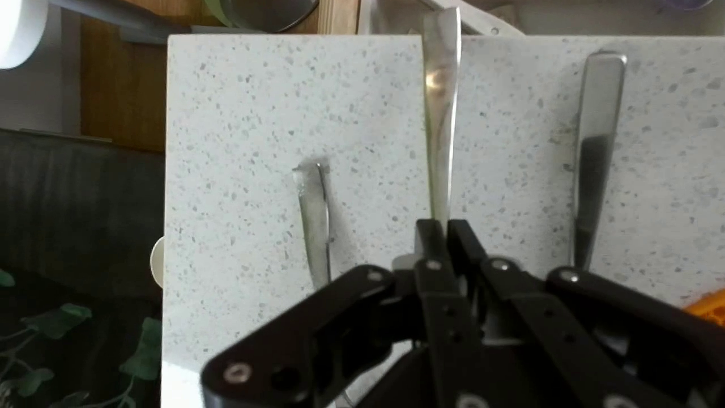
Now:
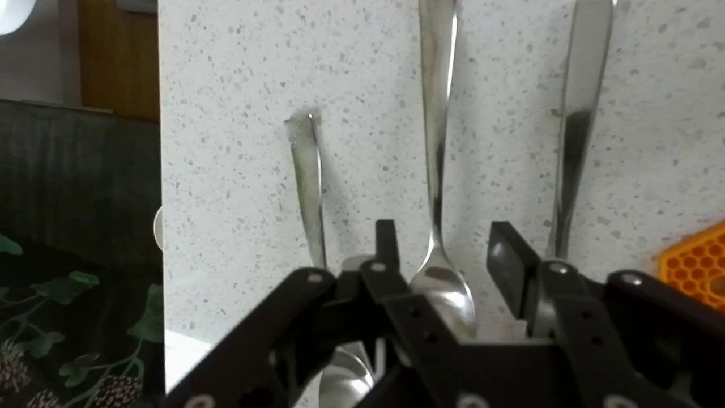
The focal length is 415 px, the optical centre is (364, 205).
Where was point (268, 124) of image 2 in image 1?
[276, 171]
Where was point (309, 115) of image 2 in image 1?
[317, 164]
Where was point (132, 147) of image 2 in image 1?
[131, 178]
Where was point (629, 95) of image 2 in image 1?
[642, 152]
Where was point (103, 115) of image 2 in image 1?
[103, 146]
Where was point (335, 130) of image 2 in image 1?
[343, 179]
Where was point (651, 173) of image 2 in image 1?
[666, 229]
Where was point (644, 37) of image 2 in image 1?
[655, 95]
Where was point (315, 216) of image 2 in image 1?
[323, 264]
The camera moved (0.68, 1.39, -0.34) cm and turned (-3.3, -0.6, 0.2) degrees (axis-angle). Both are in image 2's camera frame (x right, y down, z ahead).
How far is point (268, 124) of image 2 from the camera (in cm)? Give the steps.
In image 1: (276, 171)
Lens distortion: small
Without the rotation = (276, 171) rotated by (3.3, 0.6, -0.2) degrees = (280, 147)
Disparity in y = 147 - 124 = 23 px
Pixels from centre = 147 - 205 = -58 px
Depth = (focal length * move down - pixels from centre * move ahead) / disparity = (415 * 1.39 - (-58) * (-0.34)) / 23 = (576.85 - 19.72) / 23 = 557.13 / 23 = 24.2 cm
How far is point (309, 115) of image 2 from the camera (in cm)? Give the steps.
In image 1: (317, 164)
Lens distortion: small
Without the rotation = (317, 164) rotated by (3.3, 0.6, -0.2) degrees = (321, 140)
Disparity in y = 140 - 115 = 25 px
Pixels from centre = 140 - 205 = -65 px
Depth = (focal length * move down - pixels from centre * move ahead) / disparity = (415 * 1.39 - (-65) * (-0.34)) / 25 = (576.85 - 22.1) / 25 = 554.75 / 25 = 22.2 cm
